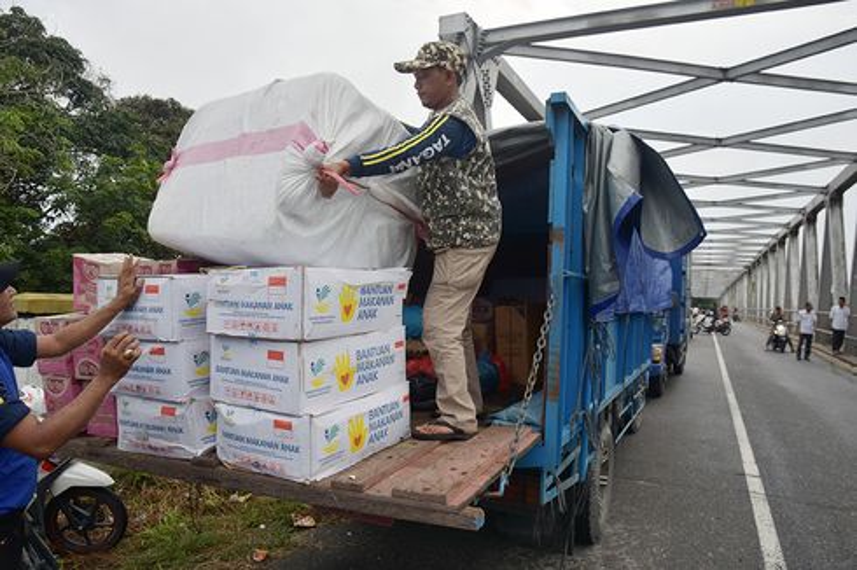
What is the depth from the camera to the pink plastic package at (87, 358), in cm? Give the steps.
Edges: (98, 335), (86, 380)
Real span parallel to the image plane ≈ 24.3 cm
Span in the image = √((98 - 86)² + (380 - 335)²) = 47 px
Focal length ≈ 620 px
Depth = focal length · real span / span in the image = 620 · 24.3 / 47 = 320.6 cm
